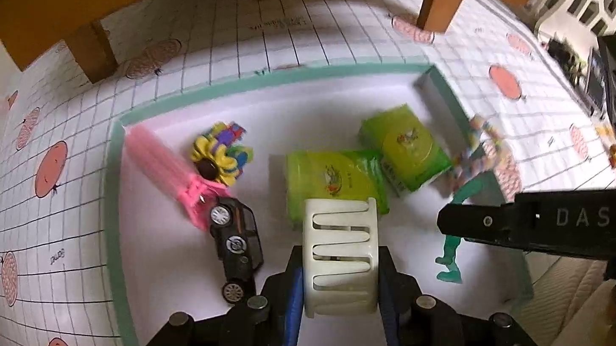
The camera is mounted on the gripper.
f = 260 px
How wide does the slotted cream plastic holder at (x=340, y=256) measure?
3.1 centimetres
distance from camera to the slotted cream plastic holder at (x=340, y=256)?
10.4 centimetres
